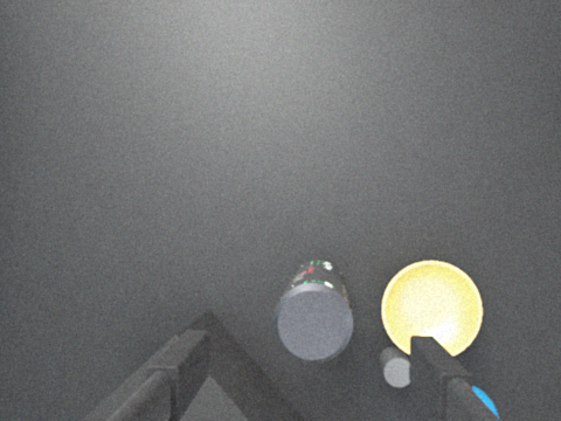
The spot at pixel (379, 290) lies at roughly 33.8 cm from the camera.
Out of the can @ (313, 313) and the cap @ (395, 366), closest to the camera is the can.
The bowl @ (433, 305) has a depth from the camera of 32.6 cm.
